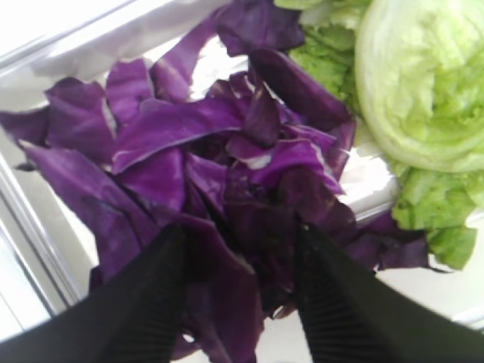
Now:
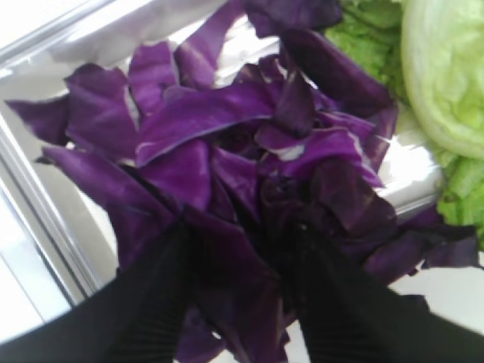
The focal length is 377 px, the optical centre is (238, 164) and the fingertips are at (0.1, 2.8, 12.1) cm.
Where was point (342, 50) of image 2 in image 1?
[304, 69]
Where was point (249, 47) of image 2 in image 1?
[220, 65]
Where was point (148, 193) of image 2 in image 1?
[126, 196]
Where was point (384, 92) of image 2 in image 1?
[342, 108]
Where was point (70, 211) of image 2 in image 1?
[48, 215]
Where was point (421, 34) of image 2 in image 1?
[371, 57]
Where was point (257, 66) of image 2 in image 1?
[228, 82]
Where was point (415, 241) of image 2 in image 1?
[372, 244]
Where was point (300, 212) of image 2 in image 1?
[269, 215]
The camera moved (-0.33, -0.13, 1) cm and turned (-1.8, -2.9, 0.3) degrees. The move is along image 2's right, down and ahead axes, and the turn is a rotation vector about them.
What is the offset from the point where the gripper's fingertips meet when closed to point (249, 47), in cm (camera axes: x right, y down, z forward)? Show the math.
Same point in image 1: (220, 65)
Lens distortion: small, but the parallax is too slight for a reliable depth
Depth by eye ≈ 13.9 cm
Right of the camera = (x - centre x) · depth / focal length = (249 - 238) · 13.9 / 377 = 0.4 cm
Down from the camera = (y - centre y) · depth / focal length = (47 - 164) · 13.9 / 377 = -4.3 cm
Offset = (right, down, depth) - fingertips = (0.4, -4.3, 13.9) - (0.1, 2.8, 12.1) = (0.3, -7.1, 1.8) cm
Is that point where the fingertips would close? no
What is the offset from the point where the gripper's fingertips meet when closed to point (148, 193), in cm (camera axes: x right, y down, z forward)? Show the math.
Same point in image 1: (126, 196)
Lens distortion: small
With the camera's turn undone = (126, 196) rotated by (1.8, 2.9, -0.3) degrees = (147, 184)
Shift in y = 184 - 193 = -9 px, too small to triangulate
Depth by eye ≈ 11.3 cm
Right of the camera = (x - centre x) · depth / focal length = (148 - 238) · 11.3 / 377 = -2.7 cm
Down from the camera = (y - centre y) · depth / focal length = (193 - 164) · 11.3 / 377 = 0.9 cm
Offset = (right, down, depth) - fingertips = (-2.7, 0.9, 11.3) - (0.1, 2.8, 12.1) = (-2.8, -1.9, -0.8) cm
Is that point where the fingertips would close? no
